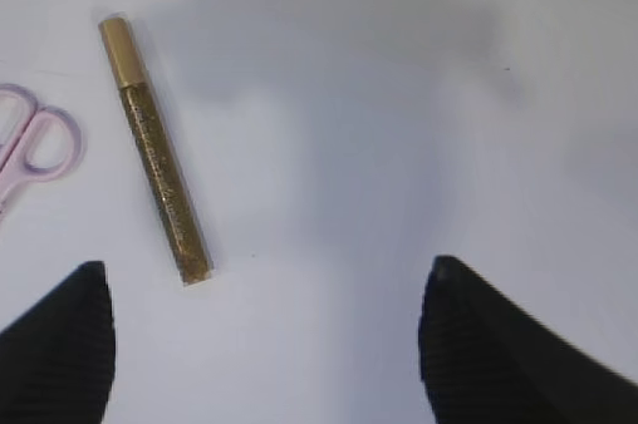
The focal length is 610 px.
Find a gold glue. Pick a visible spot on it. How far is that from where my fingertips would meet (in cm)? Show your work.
Where the fingertips would meet: pixel (265, 276), depth ≈ 12.1 cm
Gold glue: pixel (156, 153), depth ≈ 28.5 cm
Ahead = object depth - fingertip depth = 28.5 - 12.1 = 16.4 cm
Right of the fingertips ≈ -5.2 cm
Down from the fingertips ≈ -2.2 cm
Total distance = sqrt(ahead^2 + right^2 + down^2) = sqrt(16.4^2 + (-5.2)^2 + (-2.2)^2) = 17.3 cm
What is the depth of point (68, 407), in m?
0.10
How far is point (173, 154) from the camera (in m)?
0.30
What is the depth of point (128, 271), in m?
0.30
